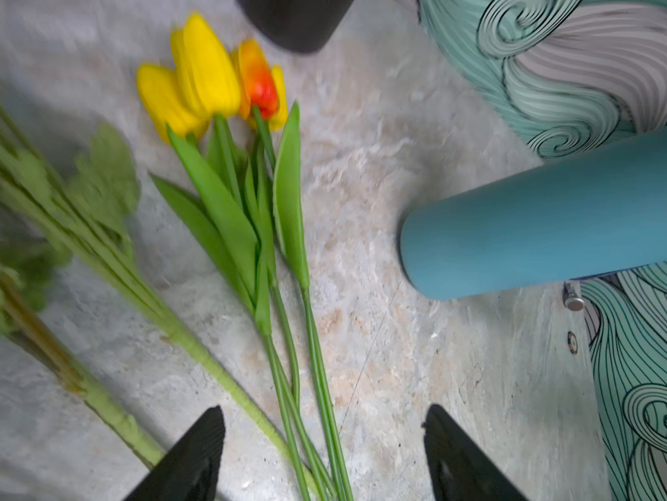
The distance from the fingertips to the yellow tulip at x=158, y=87 is 19.3 cm.
Measured against the claw, the long green leaf at x=289, y=157 lies left.
To be level with the long green leaf at x=289, y=157, the gripper must still advance 13.6 cm.
To point right at the long green leaf at x=289, y=157, the image-frame shift for the gripper is up.
